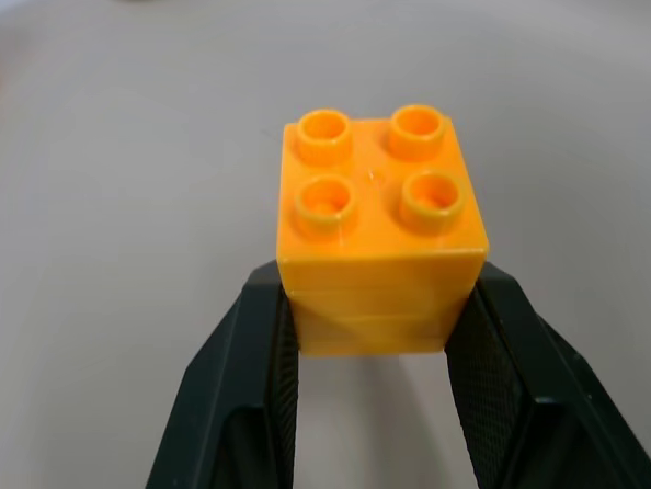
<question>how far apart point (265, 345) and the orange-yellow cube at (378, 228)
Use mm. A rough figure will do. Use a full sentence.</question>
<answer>distance from point (265, 345) to the orange-yellow cube at (378, 228) is roughly 25 mm</answer>
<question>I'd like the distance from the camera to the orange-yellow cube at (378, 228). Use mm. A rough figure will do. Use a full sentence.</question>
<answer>From the lens, the orange-yellow cube at (378, 228) is about 68 mm away.</answer>
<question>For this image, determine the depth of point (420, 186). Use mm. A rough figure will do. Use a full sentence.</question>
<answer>From where the picture was taken, point (420, 186) is about 70 mm away.</answer>
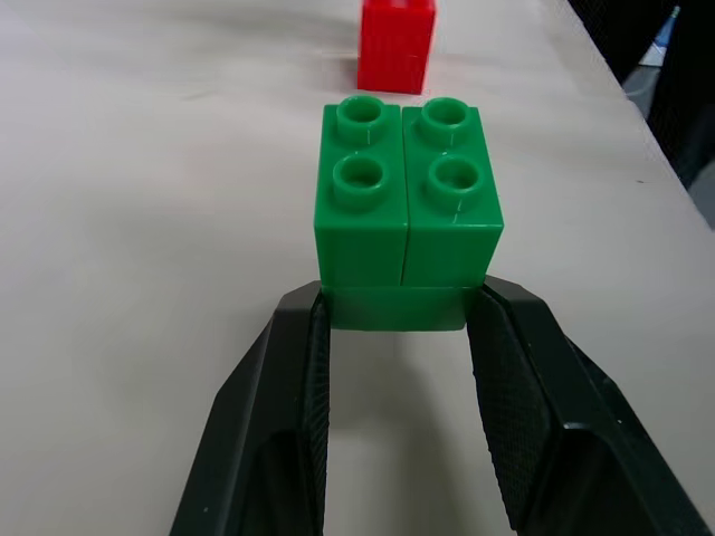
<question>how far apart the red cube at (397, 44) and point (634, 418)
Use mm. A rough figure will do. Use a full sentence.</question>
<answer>distance from the red cube at (397, 44) to point (634, 418) is roughly 172 mm</answer>
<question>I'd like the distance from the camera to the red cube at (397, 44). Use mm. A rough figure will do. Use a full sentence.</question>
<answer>From the lens, the red cube at (397, 44) is about 186 mm away.</answer>
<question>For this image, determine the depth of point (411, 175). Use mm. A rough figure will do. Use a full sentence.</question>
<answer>From where the picture was taken, point (411, 175) is about 84 mm away.</answer>
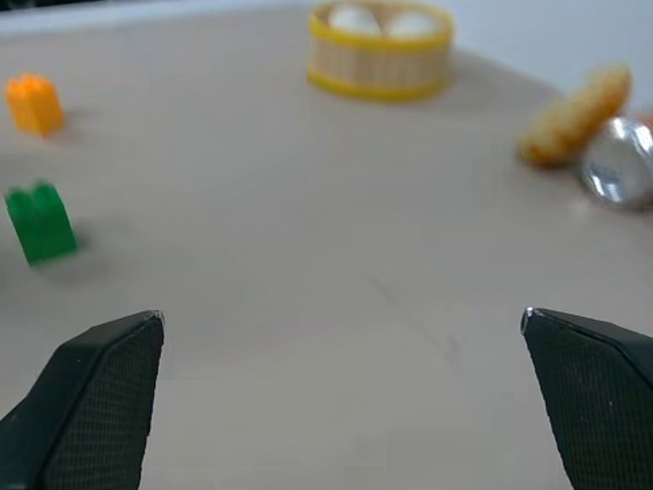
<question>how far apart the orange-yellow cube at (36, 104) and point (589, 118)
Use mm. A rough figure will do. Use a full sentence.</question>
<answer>distance from the orange-yellow cube at (36, 104) to point (589, 118) is roughly 454 mm</answer>
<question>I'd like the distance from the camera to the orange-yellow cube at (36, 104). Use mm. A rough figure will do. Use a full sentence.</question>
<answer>From the lens, the orange-yellow cube at (36, 104) is about 445 mm away.</answer>
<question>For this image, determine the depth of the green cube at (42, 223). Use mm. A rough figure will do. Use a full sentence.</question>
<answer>From where the picture was taken, the green cube at (42, 223) is about 306 mm away.</answer>
